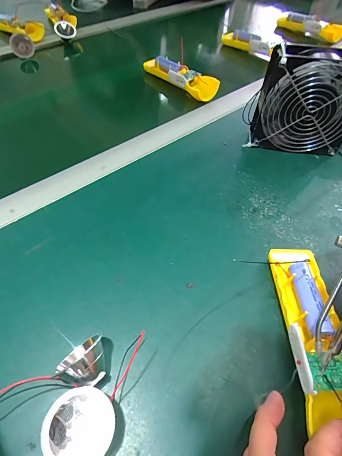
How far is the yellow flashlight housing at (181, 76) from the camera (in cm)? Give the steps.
Opposite edges: (143, 62), (216, 93)
Real size ≈ 14.4 cm
Apparent size = √((216 − 143)² + (93 − 62)²) = 79 px
Focal length ≈ 280 px
Distance = focal length × real size / apparent size = 280 × 14.4 / 79 = 51.0 cm
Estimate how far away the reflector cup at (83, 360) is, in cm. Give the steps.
Opposite edges: (94, 335), (93, 385)
Real size ≈ 3.9 cm
Apparent size = √((94 − 93)² + (385 − 335)²) = 50 px
Distance = focal length × real size / apparent size = 280 × 3.9 / 50 = 21.8 cm
